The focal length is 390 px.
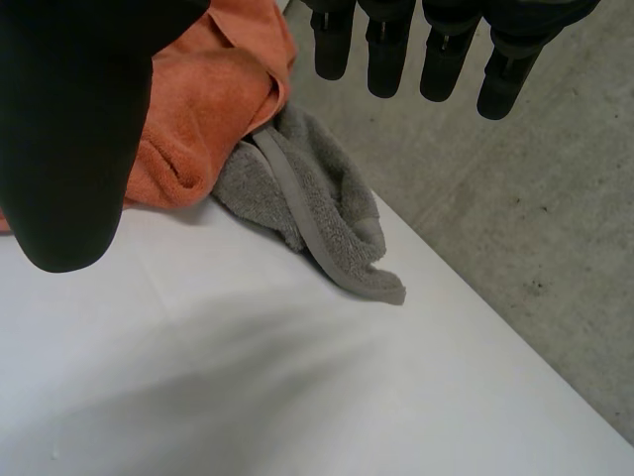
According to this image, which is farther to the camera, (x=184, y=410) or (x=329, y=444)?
(x=329, y=444)

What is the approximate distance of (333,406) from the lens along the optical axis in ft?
0.851

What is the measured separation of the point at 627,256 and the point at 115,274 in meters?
0.626

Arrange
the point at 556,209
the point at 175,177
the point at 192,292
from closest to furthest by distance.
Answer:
the point at 192,292 → the point at 175,177 → the point at 556,209

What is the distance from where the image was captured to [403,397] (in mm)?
310

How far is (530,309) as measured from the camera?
60.3cm

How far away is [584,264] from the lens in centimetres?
56.0

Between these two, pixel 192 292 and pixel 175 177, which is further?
pixel 175 177

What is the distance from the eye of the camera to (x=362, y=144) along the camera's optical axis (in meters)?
0.783

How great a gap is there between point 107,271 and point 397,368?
0.791 feet

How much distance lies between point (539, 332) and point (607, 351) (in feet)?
0.281

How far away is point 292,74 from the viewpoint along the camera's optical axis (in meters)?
0.893

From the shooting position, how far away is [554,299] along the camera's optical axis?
0.583 m

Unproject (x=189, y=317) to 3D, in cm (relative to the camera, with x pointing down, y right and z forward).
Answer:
(5.2, -7.8, 24.6)

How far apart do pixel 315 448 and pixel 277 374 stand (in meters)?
0.050

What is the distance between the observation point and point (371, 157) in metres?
0.771

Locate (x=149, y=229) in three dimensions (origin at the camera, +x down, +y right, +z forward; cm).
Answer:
(-0.4, -12.1, 28.6)

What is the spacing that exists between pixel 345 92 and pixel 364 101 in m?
0.052

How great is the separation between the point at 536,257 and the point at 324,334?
1.455 ft

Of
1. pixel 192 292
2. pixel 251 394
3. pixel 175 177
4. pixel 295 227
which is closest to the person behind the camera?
pixel 251 394

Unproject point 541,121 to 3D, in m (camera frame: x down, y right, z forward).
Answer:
(-0.173, 0.348, 0.591)

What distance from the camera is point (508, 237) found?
2.041ft

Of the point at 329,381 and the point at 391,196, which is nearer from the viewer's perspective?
the point at 329,381
